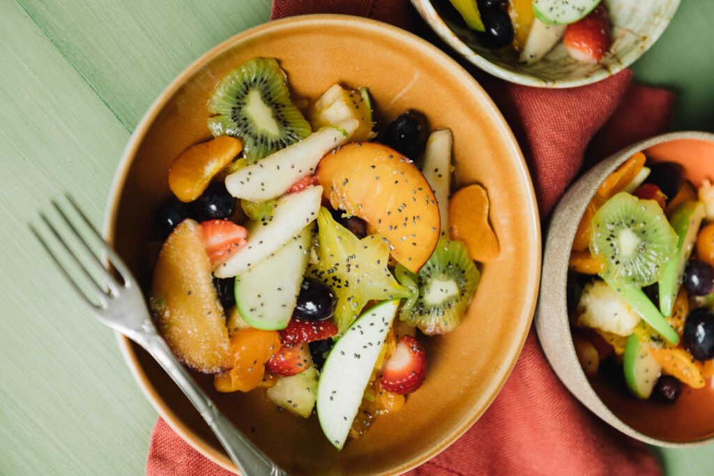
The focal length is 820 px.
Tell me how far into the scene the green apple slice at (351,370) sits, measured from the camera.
Around 38.7 centimeters
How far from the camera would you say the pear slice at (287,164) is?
Around 36.8 centimeters
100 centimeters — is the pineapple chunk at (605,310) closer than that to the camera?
Yes
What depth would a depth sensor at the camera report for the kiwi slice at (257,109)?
Around 37.0 centimeters
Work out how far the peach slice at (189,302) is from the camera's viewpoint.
Around 35.7 centimeters
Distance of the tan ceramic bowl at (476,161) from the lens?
Around 40.2 centimeters
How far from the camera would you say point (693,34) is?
Around 45.0 centimeters
